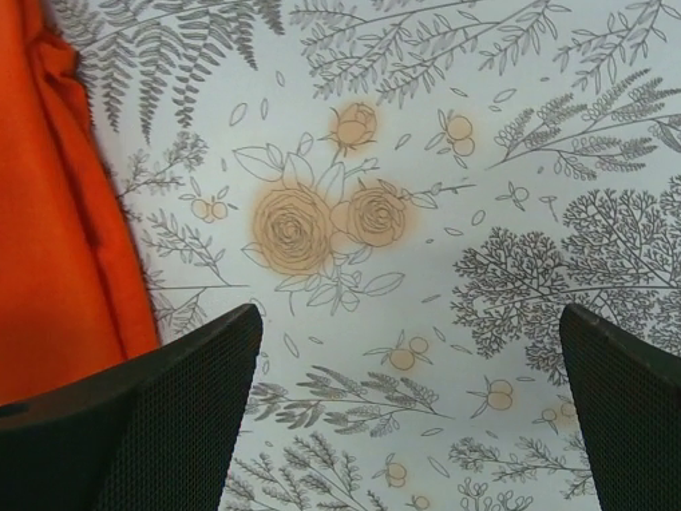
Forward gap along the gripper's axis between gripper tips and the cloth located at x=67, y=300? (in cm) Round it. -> 6
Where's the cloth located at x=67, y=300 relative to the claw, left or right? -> left
